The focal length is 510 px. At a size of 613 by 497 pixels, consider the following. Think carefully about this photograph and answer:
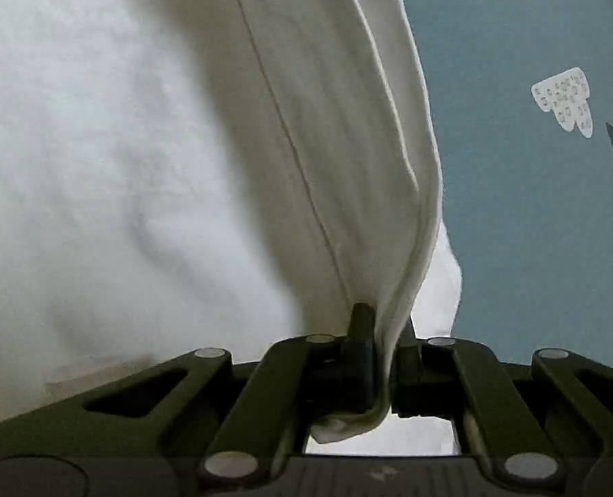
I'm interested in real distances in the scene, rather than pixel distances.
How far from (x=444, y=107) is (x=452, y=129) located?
14 millimetres

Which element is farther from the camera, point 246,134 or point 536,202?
point 536,202

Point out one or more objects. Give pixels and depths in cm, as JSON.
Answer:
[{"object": "white garment", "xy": [93, 114], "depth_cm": 16.0}]

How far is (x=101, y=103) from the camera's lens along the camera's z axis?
0.528ft

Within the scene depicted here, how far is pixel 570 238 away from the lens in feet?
1.203

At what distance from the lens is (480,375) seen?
81mm

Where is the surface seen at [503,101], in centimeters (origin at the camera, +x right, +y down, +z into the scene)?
(13.9, -10.4, 33.3)

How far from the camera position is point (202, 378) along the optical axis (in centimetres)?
8.4

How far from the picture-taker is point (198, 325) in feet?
0.557

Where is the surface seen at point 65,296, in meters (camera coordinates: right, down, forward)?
(-0.078, 0.017, 0.151)

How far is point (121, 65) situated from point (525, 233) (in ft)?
0.904

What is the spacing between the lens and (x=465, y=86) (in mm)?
308

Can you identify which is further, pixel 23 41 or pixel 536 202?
pixel 536 202

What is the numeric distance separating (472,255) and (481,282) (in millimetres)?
17

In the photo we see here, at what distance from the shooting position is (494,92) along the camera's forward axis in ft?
1.077

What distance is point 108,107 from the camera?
162 millimetres

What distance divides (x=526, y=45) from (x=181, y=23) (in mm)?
314

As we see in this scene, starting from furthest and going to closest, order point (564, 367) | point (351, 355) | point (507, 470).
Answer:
point (351, 355) > point (564, 367) > point (507, 470)
